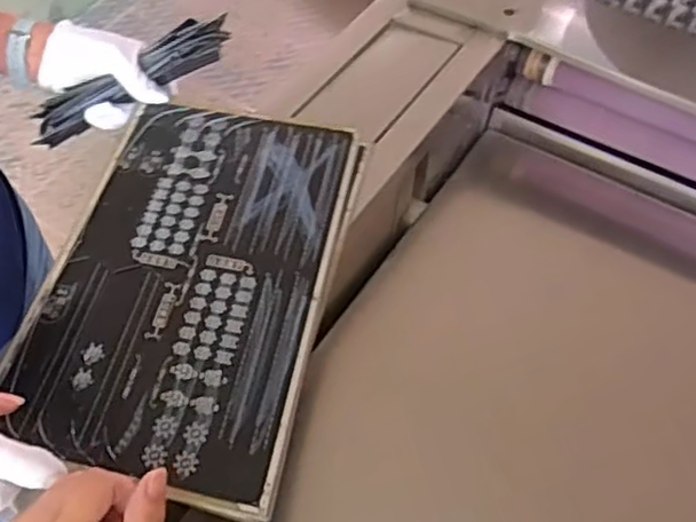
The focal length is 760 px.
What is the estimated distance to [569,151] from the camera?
839 mm

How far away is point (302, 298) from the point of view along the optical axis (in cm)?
54.4

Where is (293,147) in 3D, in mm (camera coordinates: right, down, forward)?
(-46, -96, 636)

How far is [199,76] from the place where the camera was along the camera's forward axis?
2.29 meters

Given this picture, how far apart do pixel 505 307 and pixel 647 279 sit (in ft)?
0.53

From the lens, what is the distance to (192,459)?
0.47 metres

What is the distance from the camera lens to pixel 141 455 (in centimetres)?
46.6

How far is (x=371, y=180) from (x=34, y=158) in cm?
167.0

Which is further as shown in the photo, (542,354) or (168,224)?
(542,354)

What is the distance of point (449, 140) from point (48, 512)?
1.681 feet

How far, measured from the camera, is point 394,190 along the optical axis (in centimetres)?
67.1

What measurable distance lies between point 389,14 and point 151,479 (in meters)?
0.56

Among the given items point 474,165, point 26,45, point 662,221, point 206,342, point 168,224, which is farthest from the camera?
point 474,165

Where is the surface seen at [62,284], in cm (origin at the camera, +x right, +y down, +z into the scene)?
(-21.0, 1.7, 54.1)

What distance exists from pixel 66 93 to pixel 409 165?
1.046 feet

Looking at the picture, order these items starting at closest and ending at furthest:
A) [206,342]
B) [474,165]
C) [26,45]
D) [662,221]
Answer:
[206,342], [26,45], [662,221], [474,165]

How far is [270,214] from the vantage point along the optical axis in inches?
23.22

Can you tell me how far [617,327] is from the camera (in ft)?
2.95

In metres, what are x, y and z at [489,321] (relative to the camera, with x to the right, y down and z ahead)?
(0.172, 0.074, 0.962)

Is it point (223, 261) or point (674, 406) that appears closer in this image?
point (223, 261)

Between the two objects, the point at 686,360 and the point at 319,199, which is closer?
the point at 319,199

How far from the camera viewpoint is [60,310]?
52.8 cm

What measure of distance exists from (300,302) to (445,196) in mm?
452
